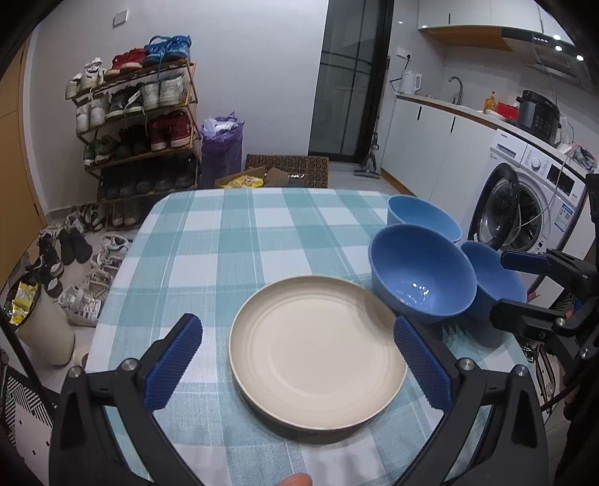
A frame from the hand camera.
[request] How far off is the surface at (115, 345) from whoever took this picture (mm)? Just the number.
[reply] 209
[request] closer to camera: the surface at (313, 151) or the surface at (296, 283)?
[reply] surface at (296, 283)
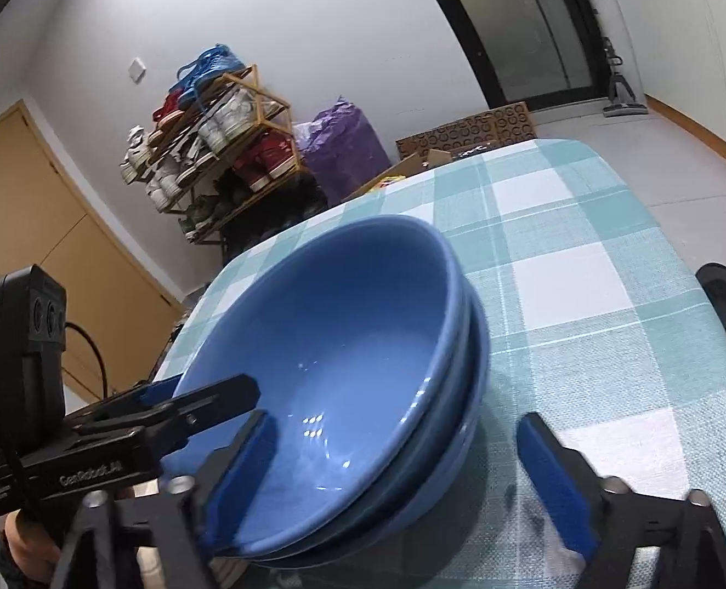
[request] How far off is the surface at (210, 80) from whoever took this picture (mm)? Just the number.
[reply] 843
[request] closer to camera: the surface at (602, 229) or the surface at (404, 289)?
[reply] surface at (404, 289)
